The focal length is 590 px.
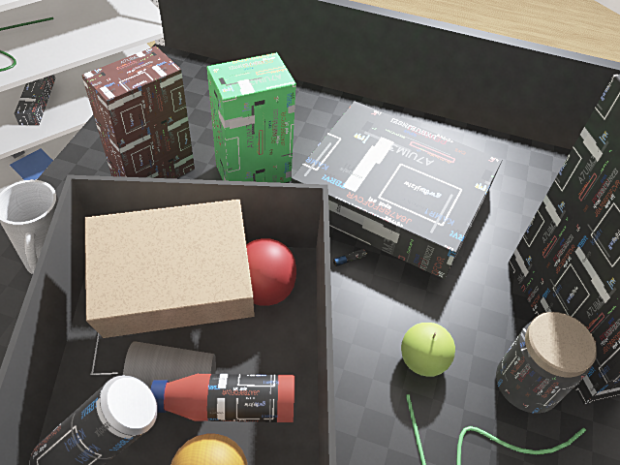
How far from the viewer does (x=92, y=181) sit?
0.672 meters

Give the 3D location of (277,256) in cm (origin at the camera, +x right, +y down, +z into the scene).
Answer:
(-3.7, 2.7, 66.8)

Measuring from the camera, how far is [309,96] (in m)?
0.970

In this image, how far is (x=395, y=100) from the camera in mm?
1025

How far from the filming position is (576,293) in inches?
25.42

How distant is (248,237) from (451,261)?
258 mm

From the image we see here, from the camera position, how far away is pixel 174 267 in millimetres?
588

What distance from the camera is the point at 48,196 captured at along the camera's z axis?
0.697 metres

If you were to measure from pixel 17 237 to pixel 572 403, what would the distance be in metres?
0.654

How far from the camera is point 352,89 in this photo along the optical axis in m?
1.037

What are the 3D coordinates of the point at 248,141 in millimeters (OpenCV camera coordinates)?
(-79, -117, 756)

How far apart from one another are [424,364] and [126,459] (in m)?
0.326

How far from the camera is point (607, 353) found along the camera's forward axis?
61.0 centimetres

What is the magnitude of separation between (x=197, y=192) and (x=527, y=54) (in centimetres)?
54.8

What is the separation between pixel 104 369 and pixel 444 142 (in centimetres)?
53.5

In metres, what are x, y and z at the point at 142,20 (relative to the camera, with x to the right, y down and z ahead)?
(-0.419, -0.531, 1.468)

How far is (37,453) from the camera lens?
0.525m
